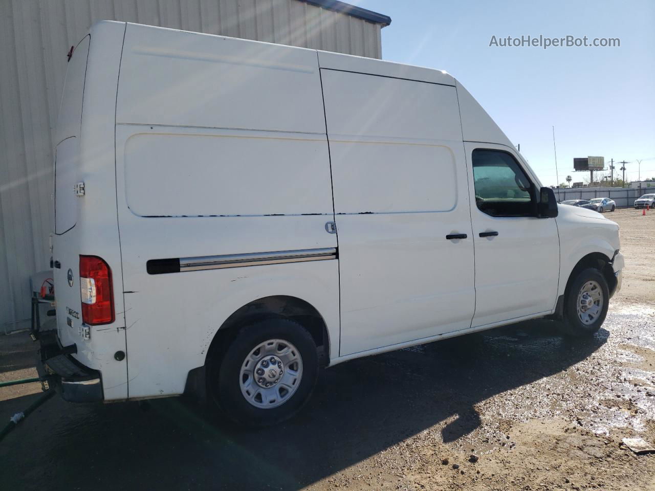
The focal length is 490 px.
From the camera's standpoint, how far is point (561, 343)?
18.1 ft

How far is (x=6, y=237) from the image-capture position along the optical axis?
252 inches

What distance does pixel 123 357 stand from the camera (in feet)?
9.93

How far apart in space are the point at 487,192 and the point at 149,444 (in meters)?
3.61

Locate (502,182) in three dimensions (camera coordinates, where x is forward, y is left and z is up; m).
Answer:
(4.87, -1.74, 0.62)

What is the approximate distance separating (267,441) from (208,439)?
1.39 feet

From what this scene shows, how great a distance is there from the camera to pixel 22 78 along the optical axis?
648cm

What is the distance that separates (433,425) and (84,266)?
264cm

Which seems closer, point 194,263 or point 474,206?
point 194,263

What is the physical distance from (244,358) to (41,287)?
2.11 m

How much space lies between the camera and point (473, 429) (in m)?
3.53

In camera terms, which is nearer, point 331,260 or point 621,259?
point 331,260

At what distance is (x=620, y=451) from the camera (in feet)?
10.4

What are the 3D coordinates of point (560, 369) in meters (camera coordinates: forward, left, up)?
(4.69, -2.24, -1.18)

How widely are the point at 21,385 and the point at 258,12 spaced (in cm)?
669

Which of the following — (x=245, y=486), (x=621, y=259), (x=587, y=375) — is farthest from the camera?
(x=621, y=259)

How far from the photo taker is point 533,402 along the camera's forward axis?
3.95 meters

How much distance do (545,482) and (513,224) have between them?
255cm

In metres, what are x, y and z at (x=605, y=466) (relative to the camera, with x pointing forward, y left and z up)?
(3.01, -1.71, -1.36)

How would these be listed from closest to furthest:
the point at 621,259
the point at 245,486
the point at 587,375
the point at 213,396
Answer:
the point at 245,486 → the point at 213,396 → the point at 587,375 → the point at 621,259

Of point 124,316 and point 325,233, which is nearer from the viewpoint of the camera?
point 124,316

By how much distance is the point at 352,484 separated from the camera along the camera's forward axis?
2.90 m

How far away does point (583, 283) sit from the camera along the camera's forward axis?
215 inches
